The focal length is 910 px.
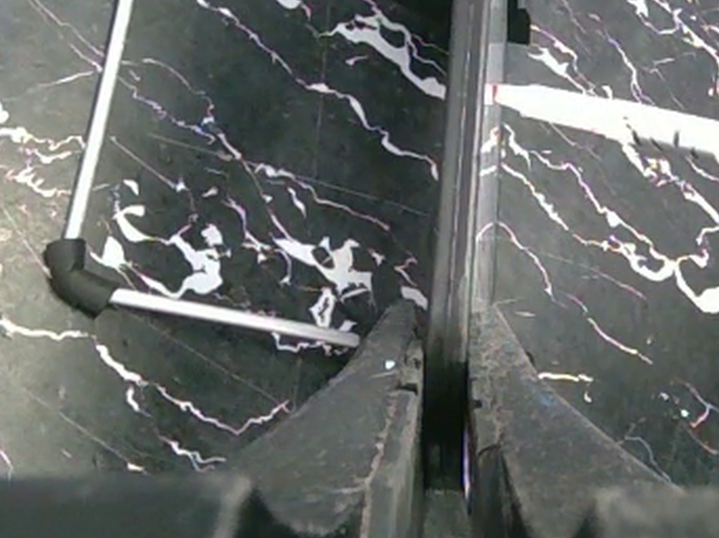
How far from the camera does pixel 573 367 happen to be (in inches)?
14.76

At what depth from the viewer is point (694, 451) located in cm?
39.6

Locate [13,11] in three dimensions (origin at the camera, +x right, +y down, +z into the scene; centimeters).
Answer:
(-11.1, -8.4, 30.0)

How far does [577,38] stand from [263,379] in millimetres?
240

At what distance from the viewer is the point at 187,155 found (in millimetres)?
317

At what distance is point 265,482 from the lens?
0.078m

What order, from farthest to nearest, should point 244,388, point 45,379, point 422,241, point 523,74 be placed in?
point 523,74
point 422,241
point 244,388
point 45,379

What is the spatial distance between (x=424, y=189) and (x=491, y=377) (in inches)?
10.29

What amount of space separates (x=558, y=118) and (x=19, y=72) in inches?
6.89

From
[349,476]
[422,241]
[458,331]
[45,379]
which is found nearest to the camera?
[349,476]

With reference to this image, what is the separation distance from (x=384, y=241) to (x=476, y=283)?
0.222 m

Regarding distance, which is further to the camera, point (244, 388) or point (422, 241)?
point (422, 241)

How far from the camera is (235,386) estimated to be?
304 mm

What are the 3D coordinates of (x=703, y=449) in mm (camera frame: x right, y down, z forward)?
(155, 81, 399)

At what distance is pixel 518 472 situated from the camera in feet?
0.255

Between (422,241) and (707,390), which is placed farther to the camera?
(707,390)

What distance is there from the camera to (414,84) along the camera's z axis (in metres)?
0.374

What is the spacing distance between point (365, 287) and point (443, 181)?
21.4cm

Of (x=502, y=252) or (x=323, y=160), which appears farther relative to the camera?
(x=502, y=252)

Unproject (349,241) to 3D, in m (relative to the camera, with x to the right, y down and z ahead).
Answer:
(-0.003, -0.010, 0.338)

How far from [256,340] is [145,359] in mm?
37

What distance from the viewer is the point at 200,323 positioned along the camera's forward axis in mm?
303

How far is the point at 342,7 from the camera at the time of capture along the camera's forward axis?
36.6 centimetres
